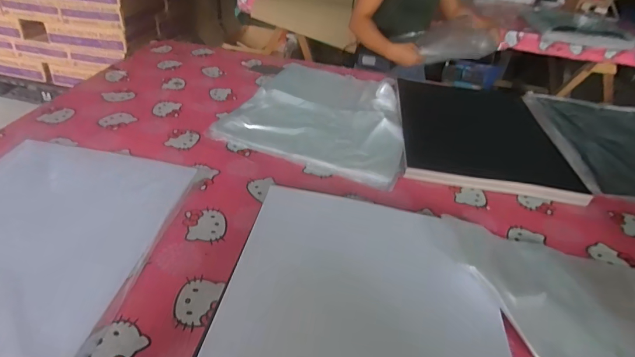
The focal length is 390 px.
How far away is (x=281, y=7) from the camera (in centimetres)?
256.3

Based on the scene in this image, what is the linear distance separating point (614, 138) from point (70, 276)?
133.2cm

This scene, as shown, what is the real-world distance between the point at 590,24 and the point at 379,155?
192.3 cm

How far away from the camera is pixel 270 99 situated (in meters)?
1.101

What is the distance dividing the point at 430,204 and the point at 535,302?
26.3cm

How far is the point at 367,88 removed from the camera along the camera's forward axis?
3.991 ft

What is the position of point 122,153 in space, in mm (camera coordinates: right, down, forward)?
(-424, -55, 824)

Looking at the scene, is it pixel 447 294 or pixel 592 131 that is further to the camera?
pixel 592 131

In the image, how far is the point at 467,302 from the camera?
1.833ft

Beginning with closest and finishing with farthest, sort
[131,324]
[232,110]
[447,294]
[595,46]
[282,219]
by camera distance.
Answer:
[131,324] < [447,294] < [282,219] < [232,110] < [595,46]

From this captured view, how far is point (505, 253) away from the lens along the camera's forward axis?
0.662m

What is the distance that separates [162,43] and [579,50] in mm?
2067

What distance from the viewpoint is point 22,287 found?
51.8 cm

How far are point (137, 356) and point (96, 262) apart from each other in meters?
0.180

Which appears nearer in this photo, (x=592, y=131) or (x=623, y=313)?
(x=623, y=313)

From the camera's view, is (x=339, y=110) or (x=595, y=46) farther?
(x=595, y=46)

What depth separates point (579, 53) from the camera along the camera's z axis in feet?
6.967

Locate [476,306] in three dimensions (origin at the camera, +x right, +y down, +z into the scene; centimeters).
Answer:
(22.1, 18.0, 55.2)

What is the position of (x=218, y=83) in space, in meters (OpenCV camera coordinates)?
(-0.301, -0.289, 1.172)

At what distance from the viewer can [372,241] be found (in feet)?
2.175

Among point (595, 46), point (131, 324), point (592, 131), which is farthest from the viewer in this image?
point (595, 46)

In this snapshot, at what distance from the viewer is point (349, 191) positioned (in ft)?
2.650

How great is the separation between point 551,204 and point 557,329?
0.359 metres
